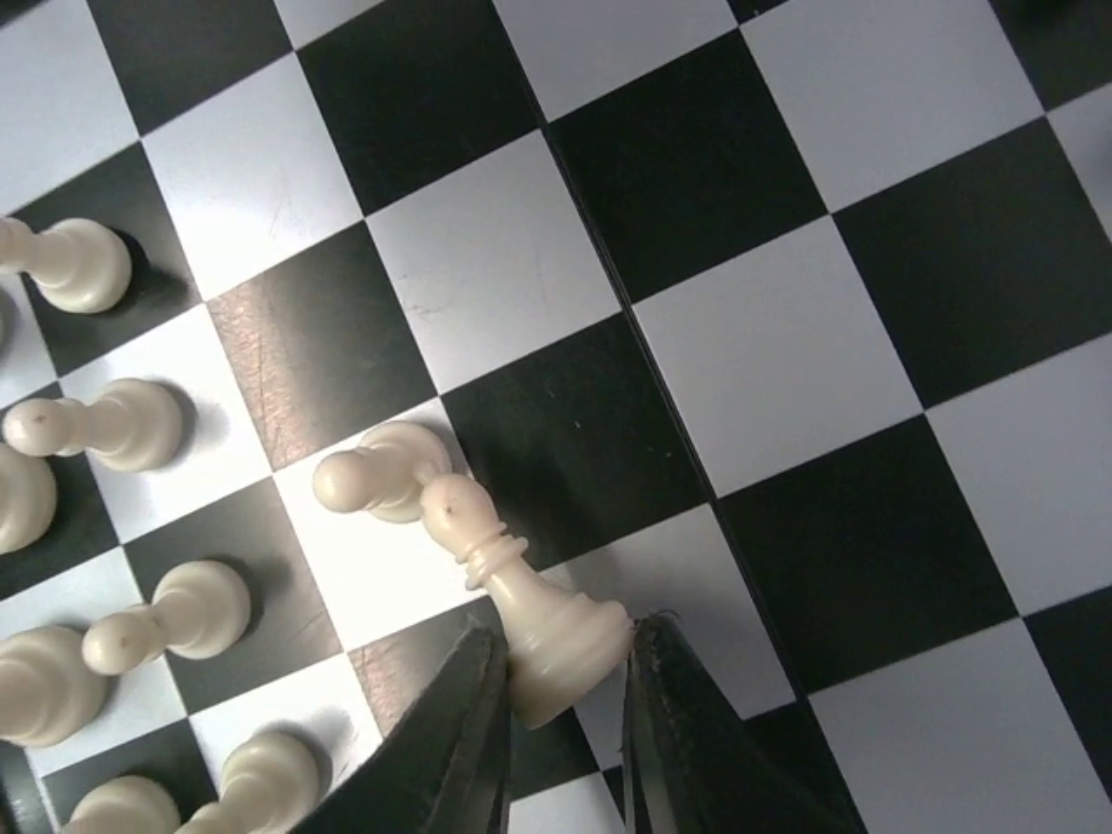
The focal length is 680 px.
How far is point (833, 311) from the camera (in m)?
0.10
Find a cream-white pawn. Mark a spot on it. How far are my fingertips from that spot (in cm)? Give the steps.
Where the fingertips would meet: at (564, 657), depth ≈ 9.5 cm
Cream-white pawn: at (79, 261), depth ≈ 10.9 cm
Forward = object depth − fingertip depth = 10.9 − 9.5 = 1.4 cm
Right of the fingertips ≈ -7.9 cm
Down from the fingertips ≈ -5.9 cm
Distance = √(forward² + right² + down²) = √(1.4² + (-7.9)² + (-5.9)²) = 10.0 cm
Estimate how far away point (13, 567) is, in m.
0.12
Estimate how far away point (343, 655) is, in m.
0.11
